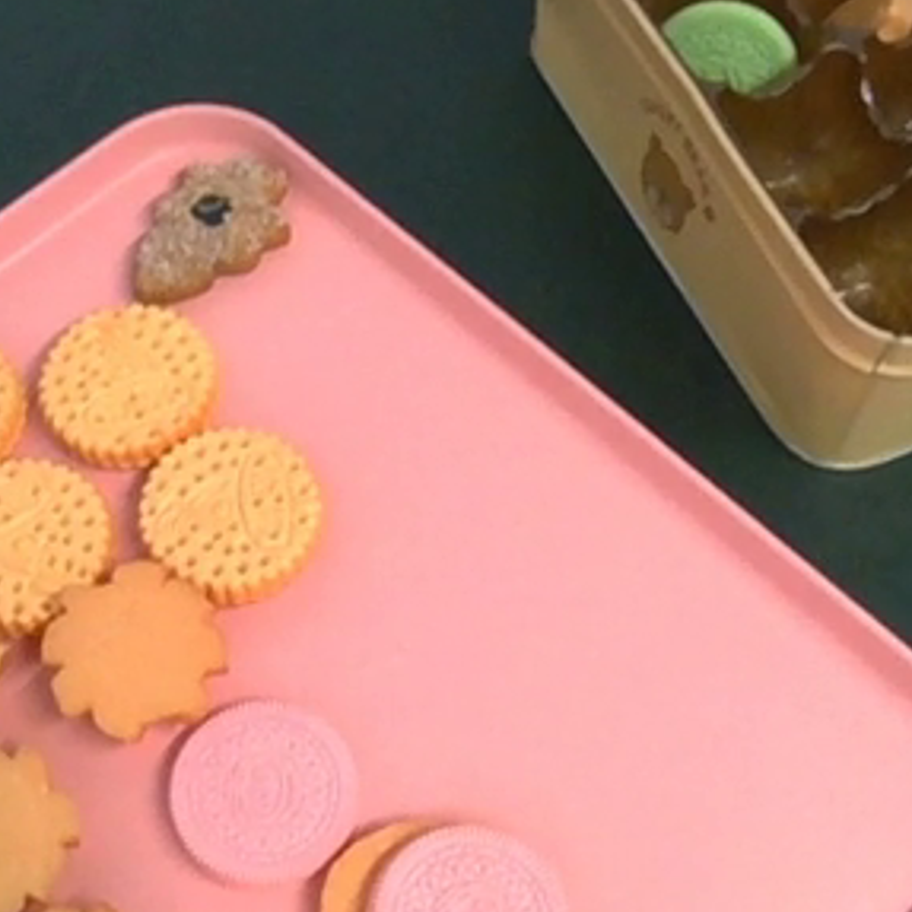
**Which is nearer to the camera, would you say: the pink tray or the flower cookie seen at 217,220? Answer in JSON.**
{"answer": "pink tray"}

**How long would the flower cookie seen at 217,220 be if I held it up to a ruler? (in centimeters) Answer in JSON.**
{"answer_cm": 4.9}

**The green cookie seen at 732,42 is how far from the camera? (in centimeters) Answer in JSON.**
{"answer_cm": 37.0}

